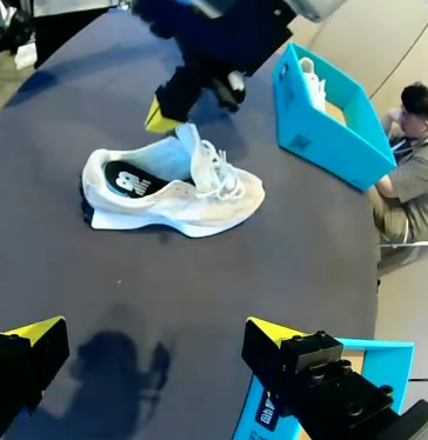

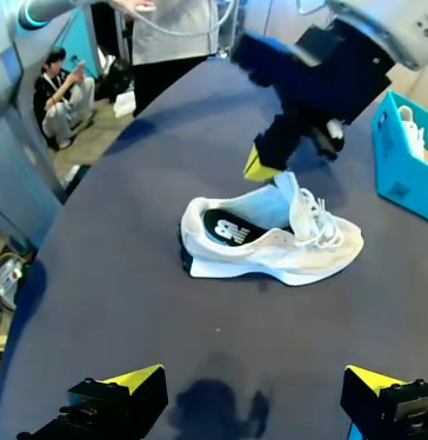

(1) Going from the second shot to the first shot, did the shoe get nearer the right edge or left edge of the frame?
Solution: left edge
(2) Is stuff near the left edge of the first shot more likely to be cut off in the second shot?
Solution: no
